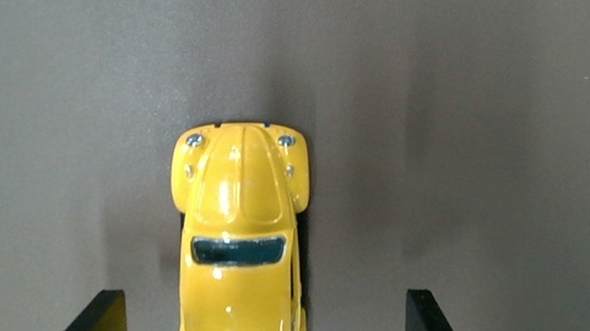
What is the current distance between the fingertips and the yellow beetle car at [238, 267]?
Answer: Around 2.3 cm.
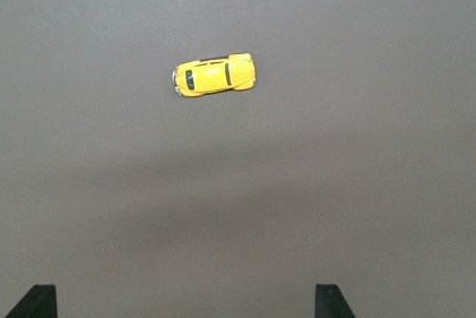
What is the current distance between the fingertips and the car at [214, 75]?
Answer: Around 42.4 cm.
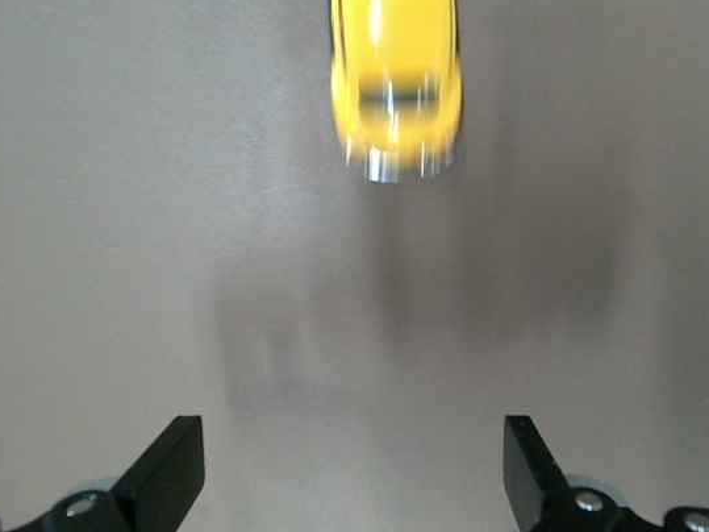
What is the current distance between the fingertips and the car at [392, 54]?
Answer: Around 12.0 cm.
